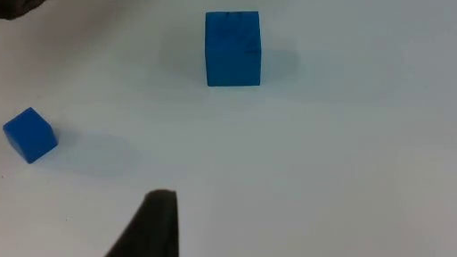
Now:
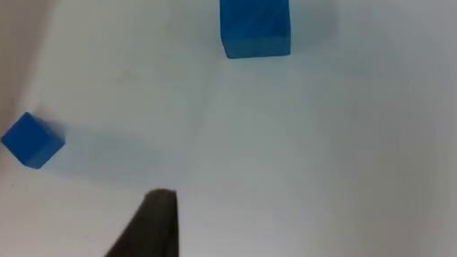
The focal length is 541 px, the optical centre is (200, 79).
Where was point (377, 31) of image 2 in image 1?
[330, 72]
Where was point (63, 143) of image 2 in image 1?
[56, 143]
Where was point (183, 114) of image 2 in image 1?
[168, 125]
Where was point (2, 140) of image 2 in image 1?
[4, 127]
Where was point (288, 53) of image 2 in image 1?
[258, 83]
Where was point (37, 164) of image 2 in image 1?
[30, 159]
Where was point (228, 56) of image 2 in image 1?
[208, 84]
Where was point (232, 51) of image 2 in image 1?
[212, 76]
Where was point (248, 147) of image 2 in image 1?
[224, 150]
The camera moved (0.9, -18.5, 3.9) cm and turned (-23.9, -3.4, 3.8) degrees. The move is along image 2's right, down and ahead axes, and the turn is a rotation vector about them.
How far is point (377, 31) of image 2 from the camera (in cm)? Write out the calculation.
In image 1: (330, 72)
Lens distortion: small
Without the rotation = (330, 72) rotated by (23.9, 3.4, -3.8) degrees = (372, -183)
Shift in y = -183 - 31 = -214 px
Pixels from centre = -183 - 79 = -262 px
Depth = (focal length * move down - pixels from centre * move ahead) / shift = (541 * (-18.5) - (-262) * 3.9) / (-214) = (-10008.5 - (-1021.8)) / (-214) = -8986.7 / (-214) = 42.0 cm
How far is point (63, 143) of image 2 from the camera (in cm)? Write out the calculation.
In image 1: (56, 143)
Lens distortion: small
Without the rotation = (56, 143) rotated by (23.9, 3.4, -3.8) degrees = (83, -78)
Shift in y = -78 - 143 = -221 px
Pixels from centre = -78 - 79 = -157 px
Depth = (focal length * move down - pixels from centre * move ahead) / shift = (541 * (-18.5) - (-157) * 3.9) / (-221) = (-10008.5 - (-612.3)) / (-221) = -9396.2 / (-221) = 42.5 cm
